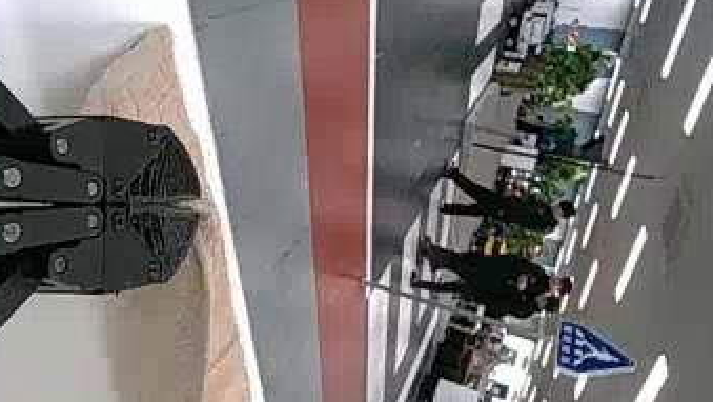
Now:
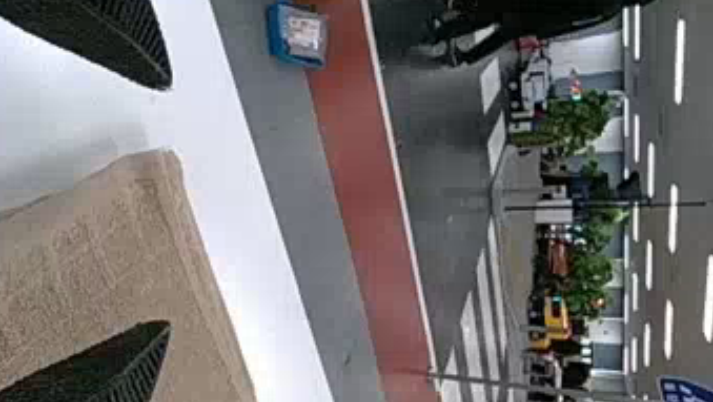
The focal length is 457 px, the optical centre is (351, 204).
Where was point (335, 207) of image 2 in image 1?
[301, 107]
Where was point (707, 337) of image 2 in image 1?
[616, 298]
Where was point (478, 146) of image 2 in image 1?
[462, 77]
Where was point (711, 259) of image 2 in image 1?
[642, 231]
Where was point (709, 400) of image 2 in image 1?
[596, 345]
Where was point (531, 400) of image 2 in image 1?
[452, 322]
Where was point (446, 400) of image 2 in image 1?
[373, 307]
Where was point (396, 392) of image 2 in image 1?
[327, 291]
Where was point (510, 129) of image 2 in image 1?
[498, 66]
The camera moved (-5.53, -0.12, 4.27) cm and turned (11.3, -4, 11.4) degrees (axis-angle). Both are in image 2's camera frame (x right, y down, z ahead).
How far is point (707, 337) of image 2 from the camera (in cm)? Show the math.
Match in image 1: (616, 298)
Lens distortion: small
Corrected for the turn = (616, 298) rotated by (-11.3, 4, -11.4) degrees = (700, 339)
Shift in x = 700 - 707 = -7 px, too small to triangulate
Depth: about 596.7 cm
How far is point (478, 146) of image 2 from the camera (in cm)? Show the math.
Match in image 1: (462, 77)
Lens distortion: small
Corrected for the turn = (462, 77) rotated by (-11.3, 4, -11.4) degrees = (473, 146)
Shift in x = 473 - 478 = -5 px, too small to triangulate
Depth: about 586.2 cm
